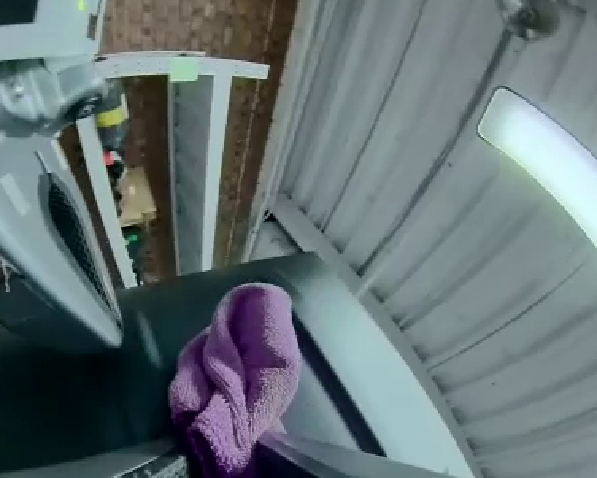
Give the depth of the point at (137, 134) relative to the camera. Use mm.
Approx. 1143 mm
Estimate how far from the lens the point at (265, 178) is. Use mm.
Approx. 1866 mm
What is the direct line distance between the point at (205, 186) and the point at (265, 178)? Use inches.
Approx. 36.8 in
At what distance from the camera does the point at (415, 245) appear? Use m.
Approx. 1.437 m
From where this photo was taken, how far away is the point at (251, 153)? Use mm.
Approx. 1750 mm
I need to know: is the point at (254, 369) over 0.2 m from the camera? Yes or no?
No
